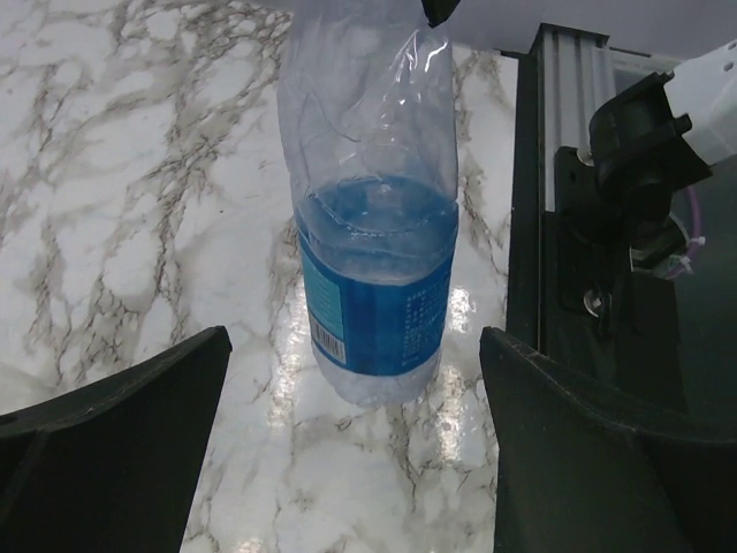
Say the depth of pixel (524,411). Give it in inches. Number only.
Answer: 4.2
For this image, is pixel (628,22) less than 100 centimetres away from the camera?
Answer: Yes
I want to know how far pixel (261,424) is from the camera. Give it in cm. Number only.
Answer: 34.5
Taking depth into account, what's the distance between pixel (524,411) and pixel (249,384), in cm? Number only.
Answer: 28.8
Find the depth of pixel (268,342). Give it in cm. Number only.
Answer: 37.4
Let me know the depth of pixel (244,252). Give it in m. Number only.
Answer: 0.409
